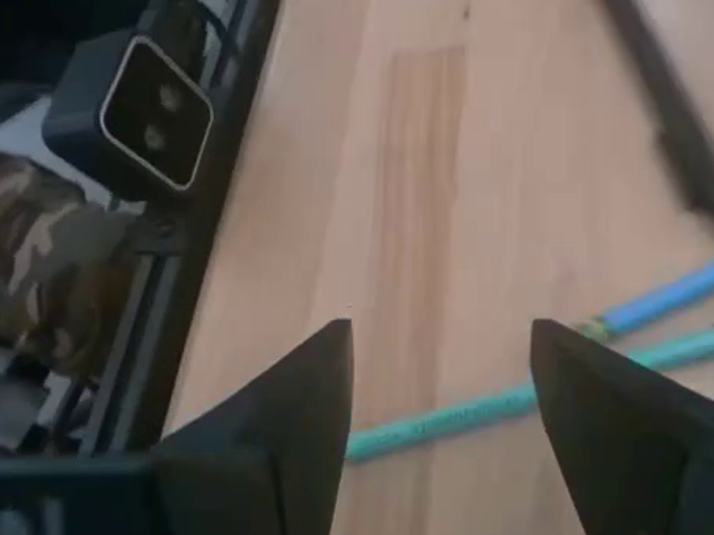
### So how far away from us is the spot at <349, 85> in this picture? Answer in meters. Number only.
0.21

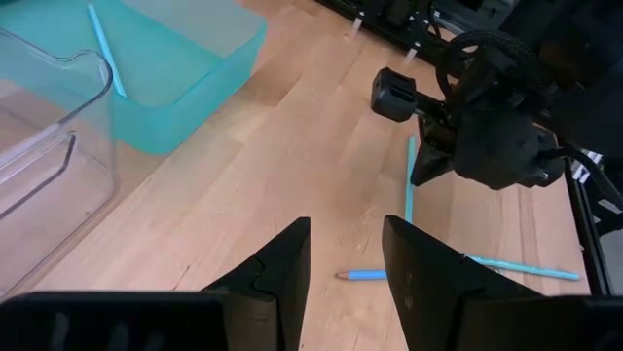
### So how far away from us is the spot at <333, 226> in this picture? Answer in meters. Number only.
0.30

